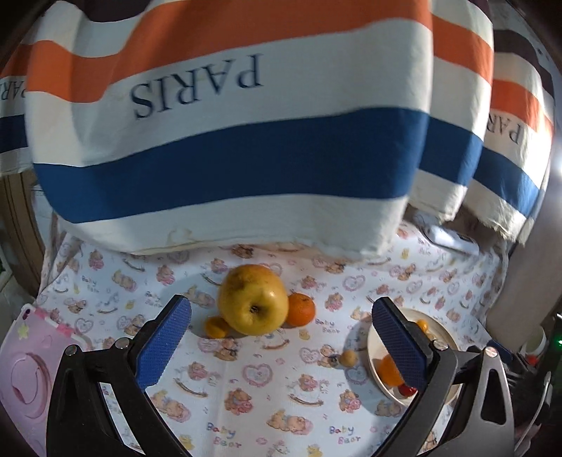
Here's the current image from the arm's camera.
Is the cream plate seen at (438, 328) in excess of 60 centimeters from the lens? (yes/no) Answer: no
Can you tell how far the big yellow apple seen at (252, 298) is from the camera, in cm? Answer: Roughly 22.8 centimeters.
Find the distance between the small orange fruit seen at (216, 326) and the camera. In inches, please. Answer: Somewhere near 9.4 inches.
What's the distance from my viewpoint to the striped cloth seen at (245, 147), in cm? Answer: The striped cloth seen at (245, 147) sits about 16.8 centimeters away.
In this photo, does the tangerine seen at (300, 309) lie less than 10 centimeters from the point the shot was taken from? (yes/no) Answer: no
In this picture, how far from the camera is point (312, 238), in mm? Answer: Roughly 178 millimeters.
